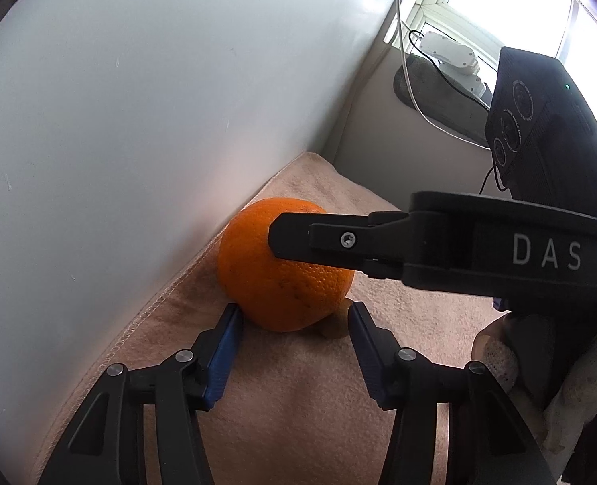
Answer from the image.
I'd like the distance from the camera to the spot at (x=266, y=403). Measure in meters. 0.101 meters
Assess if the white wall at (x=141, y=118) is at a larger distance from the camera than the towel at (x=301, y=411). no
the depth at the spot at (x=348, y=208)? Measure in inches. 9.4 inches
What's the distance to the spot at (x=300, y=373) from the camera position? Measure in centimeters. 11.9 centimeters
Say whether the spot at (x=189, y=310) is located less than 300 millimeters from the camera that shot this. yes
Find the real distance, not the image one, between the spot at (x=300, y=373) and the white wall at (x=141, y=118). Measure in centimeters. 13.2 centimeters
